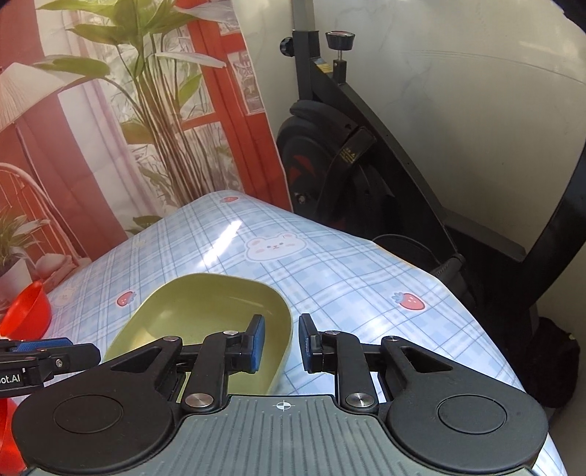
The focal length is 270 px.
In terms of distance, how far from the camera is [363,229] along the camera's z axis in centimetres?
60.4

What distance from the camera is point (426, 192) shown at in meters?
0.42

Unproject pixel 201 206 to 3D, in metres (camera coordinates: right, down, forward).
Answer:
(-0.128, -0.081, 0.433)

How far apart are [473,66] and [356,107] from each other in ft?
1.08

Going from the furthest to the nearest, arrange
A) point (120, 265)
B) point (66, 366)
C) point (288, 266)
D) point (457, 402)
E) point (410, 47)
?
point (410, 47), point (120, 265), point (288, 266), point (66, 366), point (457, 402)

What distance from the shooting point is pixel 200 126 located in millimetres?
494

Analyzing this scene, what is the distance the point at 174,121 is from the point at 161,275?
335mm

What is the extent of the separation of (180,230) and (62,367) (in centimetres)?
27.9

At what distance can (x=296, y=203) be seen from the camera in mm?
783

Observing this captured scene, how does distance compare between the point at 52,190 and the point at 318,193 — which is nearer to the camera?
the point at 52,190

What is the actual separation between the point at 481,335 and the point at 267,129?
0.56 m

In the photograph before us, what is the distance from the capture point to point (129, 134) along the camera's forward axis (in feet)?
1.44

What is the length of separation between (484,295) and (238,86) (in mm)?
616

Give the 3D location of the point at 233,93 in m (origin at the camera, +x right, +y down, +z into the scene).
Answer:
(-0.096, -0.334, 0.492)

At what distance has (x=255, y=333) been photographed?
10.5 centimetres

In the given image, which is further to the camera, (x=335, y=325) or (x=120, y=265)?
(x=120, y=265)

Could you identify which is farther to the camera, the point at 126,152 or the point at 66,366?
the point at 126,152

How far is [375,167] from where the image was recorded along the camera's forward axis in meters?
0.50

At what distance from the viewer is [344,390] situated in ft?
0.20

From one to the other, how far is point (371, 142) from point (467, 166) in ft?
1.05

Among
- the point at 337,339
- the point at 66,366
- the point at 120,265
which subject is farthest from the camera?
the point at 120,265

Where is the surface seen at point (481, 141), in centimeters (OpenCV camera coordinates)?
(48.1, -27.1, 48.2)

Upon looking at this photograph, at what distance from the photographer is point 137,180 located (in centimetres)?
49.4
